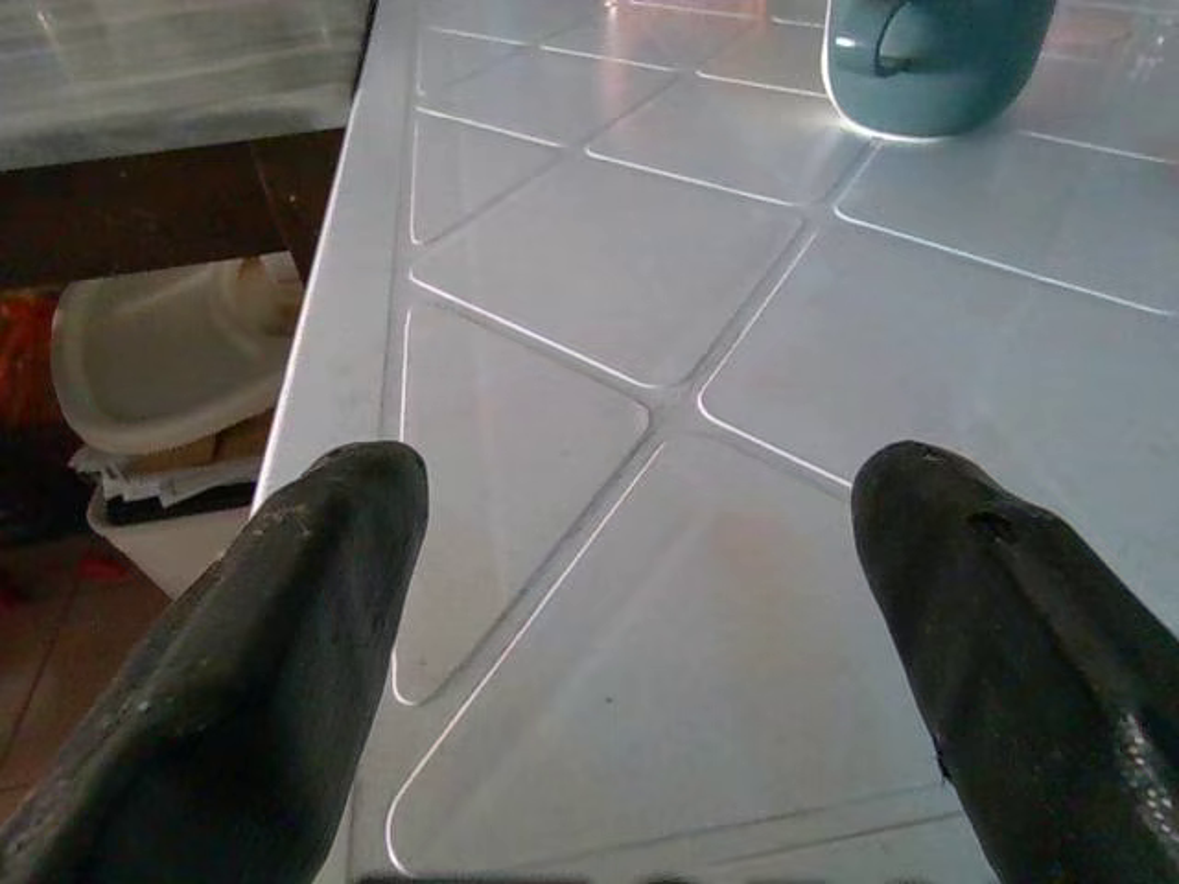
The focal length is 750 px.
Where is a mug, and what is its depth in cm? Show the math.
Pixel: (936, 56)
Edges: (824, 69), (1032, 69)
Size in the image = 1032 − 824 = 208 px
Physical size ≈ 7.2 cm
Depth = focal length × physical size ÷ size in the image = 750 × 7.2 ÷ 208 = 26.0 cm
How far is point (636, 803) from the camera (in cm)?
10.2
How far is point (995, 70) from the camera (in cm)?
25.4
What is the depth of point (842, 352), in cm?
17.7
